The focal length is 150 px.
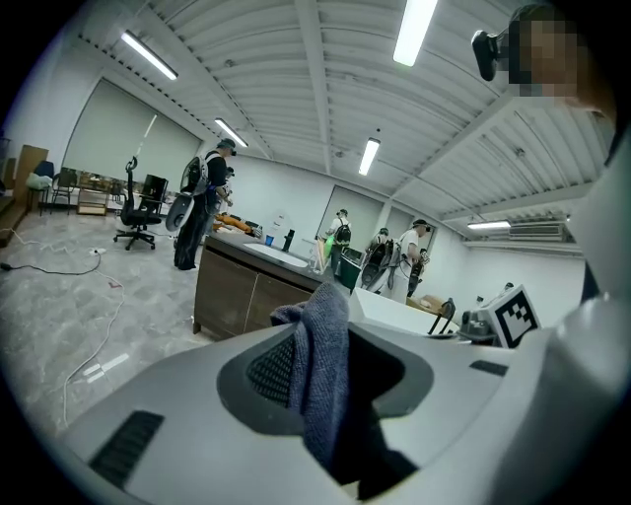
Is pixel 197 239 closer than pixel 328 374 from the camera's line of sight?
No

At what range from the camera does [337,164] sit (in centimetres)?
358.1

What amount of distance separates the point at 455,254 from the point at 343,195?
13.091ft

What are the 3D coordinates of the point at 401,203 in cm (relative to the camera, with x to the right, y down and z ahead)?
(250.7, -147.3, 401.5)

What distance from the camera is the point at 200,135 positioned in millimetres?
3055

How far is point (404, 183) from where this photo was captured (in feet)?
10.046

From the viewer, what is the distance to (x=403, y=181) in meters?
3.131

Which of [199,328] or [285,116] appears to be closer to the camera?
[199,328]

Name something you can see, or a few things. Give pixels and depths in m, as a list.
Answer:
- cabinet (242, 296): 0.782 m
- cloth (320, 371): 0.076 m

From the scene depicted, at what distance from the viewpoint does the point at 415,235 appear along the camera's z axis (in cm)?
181.1

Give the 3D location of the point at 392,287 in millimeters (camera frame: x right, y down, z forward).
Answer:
(980, 455, 1810)

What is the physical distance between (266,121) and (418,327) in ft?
13.920

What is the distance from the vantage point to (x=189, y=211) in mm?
1402

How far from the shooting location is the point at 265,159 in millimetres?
4189

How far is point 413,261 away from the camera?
1826mm

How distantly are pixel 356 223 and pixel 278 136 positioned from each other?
10.323ft

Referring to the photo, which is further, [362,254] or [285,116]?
[362,254]

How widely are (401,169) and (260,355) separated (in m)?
3.321
